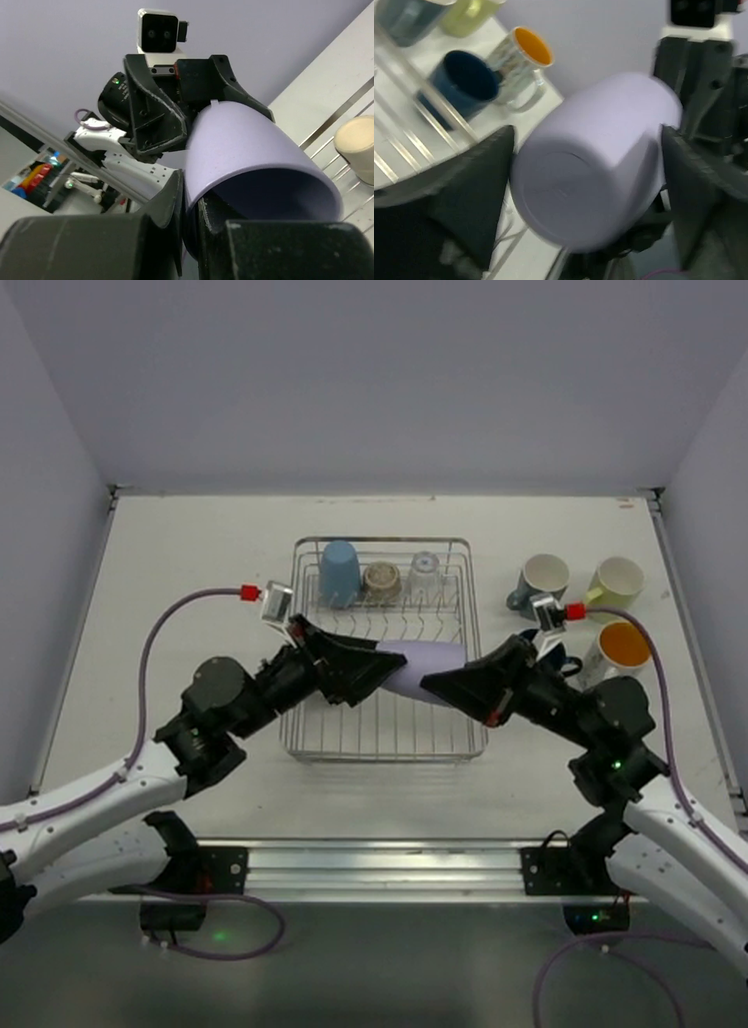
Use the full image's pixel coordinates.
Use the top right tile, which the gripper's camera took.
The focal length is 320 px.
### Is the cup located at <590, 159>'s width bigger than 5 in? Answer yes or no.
no

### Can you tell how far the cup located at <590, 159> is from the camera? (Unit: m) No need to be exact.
0.13 m

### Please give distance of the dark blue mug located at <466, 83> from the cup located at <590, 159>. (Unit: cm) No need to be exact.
42 cm

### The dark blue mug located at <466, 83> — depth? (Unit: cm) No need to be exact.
50 cm

